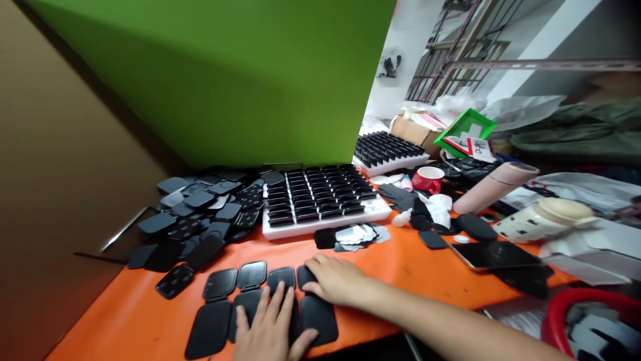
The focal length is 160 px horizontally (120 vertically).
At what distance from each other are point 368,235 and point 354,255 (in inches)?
2.87

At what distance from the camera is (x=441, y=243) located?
1.378 feet

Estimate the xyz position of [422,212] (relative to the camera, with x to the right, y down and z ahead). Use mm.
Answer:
(315, 142, 505)

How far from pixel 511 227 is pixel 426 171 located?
0.288m

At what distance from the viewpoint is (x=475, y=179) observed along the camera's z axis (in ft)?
1.988

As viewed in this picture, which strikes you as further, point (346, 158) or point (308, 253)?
point (346, 158)

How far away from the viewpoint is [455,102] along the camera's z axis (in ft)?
2.243

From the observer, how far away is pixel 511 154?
60.98 inches

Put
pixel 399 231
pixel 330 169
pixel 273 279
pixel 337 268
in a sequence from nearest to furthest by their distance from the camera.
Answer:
pixel 337 268 → pixel 273 279 → pixel 399 231 → pixel 330 169

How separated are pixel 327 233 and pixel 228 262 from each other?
24.7 cm

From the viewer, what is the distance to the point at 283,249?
395mm

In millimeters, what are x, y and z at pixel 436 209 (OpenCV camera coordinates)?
(351, 123, 493)

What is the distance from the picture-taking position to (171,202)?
0.430 metres

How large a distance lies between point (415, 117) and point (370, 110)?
0.323 metres

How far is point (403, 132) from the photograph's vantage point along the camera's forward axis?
80.5 centimetres

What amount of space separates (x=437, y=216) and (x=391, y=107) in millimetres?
953

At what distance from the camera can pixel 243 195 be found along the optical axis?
1.567 feet

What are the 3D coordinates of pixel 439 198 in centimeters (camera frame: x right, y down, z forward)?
(37.7, 8.5, 51.6)

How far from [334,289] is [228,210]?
0.348 m

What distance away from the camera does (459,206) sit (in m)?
0.497

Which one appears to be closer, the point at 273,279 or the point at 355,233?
the point at 273,279

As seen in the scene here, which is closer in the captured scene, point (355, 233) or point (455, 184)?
point (355, 233)

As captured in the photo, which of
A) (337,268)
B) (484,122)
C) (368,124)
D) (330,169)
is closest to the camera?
(337,268)
